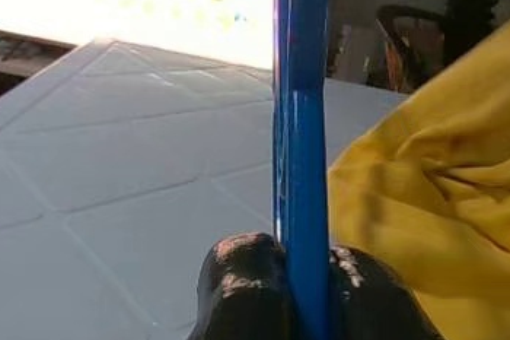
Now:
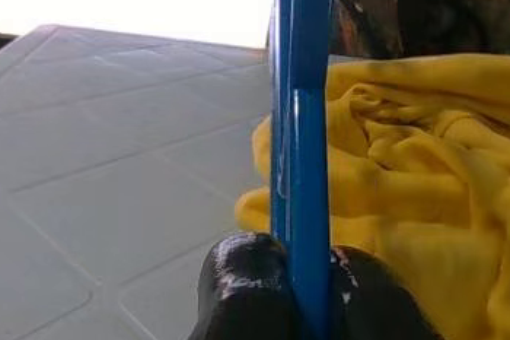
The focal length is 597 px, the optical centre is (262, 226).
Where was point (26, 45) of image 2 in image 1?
[84, 58]
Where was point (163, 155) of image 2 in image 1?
[221, 185]
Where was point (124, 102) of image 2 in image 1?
[180, 125]
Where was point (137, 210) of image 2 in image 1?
[195, 244]
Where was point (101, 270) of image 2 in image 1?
[158, 310]
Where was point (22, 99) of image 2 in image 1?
[78, 114]
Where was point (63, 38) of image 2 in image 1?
[119, 53]
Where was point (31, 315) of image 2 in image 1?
out of view
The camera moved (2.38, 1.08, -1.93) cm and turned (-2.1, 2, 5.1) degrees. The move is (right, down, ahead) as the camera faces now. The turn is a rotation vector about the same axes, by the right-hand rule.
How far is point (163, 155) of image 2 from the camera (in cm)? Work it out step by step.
Same point in image 1: (221, 185)
Lens distortion: small
Corrected for the turn = (221, 185) rotated by (2.1, -2, -5.1) degrees = (195, 168)
Disparity in x = 195 - 163 = 32 px
Pixels from centre = 195 - 262 = -67 px
Depth = (focal length * move right - pixels from centre * move ahead) / disparity = (597 * 2.38 - (-67) * (-1.93)) / 32 = (1420.86 - 129.31) / 32 = 1291.55 / 32 = 40.4 cm
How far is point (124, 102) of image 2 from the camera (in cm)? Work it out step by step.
Same point in image 1: (180, 125)
Lens distortion: small
Corrected for the turn = (180, 125) rotated by (2.1, -2, -5.1) degrees = (148, 110)
Disparity in x = 148 - 124 = 24 px
Pixels from centre = 148 - 262 = -114 px
Depth = (focal length * move right - pixels from centre * move ahead) / disparity = (597 * 2.38 - (-114) * (-1.93)) / 24 = (1420.86 - 220.02) / 24 = 1200.84 / 24 = 50.0 cm
